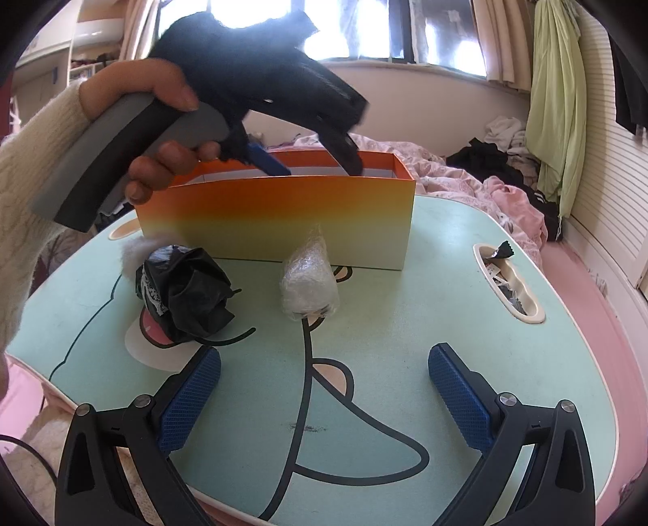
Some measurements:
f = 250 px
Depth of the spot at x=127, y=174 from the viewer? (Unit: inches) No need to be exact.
3 inches.
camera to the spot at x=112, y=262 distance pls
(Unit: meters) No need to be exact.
0.21 meters.
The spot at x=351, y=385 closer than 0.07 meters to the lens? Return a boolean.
False
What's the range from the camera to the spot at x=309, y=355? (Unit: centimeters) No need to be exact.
12 centimeters.
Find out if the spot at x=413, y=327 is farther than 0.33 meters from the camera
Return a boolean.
False
